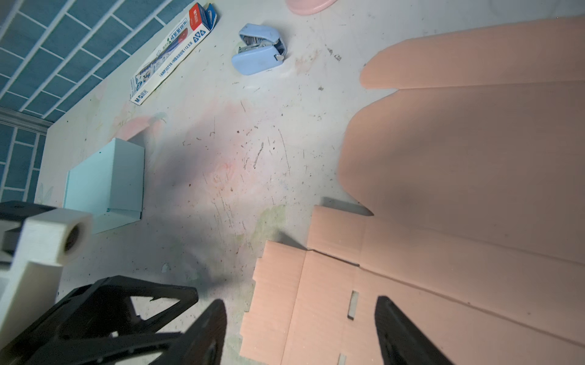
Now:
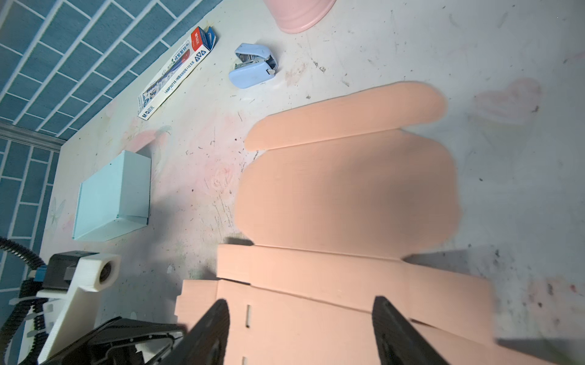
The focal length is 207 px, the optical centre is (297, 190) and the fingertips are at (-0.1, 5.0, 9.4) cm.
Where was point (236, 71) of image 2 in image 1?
[240, 55]
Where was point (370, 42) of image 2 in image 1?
[394, 28]
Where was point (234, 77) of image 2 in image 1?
[237, 62]
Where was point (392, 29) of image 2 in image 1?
[420, 15]
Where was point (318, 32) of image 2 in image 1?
[333, 15]
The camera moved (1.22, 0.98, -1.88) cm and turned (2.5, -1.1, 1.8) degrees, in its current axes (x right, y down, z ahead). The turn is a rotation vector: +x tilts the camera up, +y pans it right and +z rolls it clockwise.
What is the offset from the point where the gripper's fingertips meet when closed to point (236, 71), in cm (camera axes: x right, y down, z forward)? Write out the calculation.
In image 1: (240, 55)
Lens distortion: small
Corrected for the turn = (240, 55) rotated by (-2.5, 1.1, -1.8) degrees = (242, 70)
Shift in x = 242 - 236 = 6 px, too small to triangulate
Estimated depth ≈ 25.8 cm
Right of the camera ≈ -7.7 cm
Down from the camera ≈ -14.0 cm
From the fingertips = (right, down, depth) - fingertips = (-7.7, -14.0, 25.8) - (-0.1, 5.0, 9.4) = (-7.6, -19.0, 16.4) cm
Between the fingers? no
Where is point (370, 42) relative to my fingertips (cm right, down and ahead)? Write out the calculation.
In image 1: (394, 28)
Lens distortion: small
Corrected for the turn = (394, 28) rotated by (-2.5, 1.1, -1.8) degrees = (391, 38)
Shift in x = 391 - 370 = 21 px
Pixels from centre = 391 - 297 = 94 px
Depth = (focal length · move right - pixels from centre · move ahead) / shift = (207 · 1.22 - 94 · (-1.88)) / 21 = (252.54 - (-176.72)) / 21 = 429.26 / 21 = 20.4 cm
Right of the camera ≈ 7.3 cm
Down from the camera ≈ -13.8 cm
From the fingertips = (right, down, depth) - fingertips = (7.3, -13.8, 20.4) - (-0.1, 5.0, 9.4) = (7.4, -18.8, 11.0) cm
Between the fingers? no
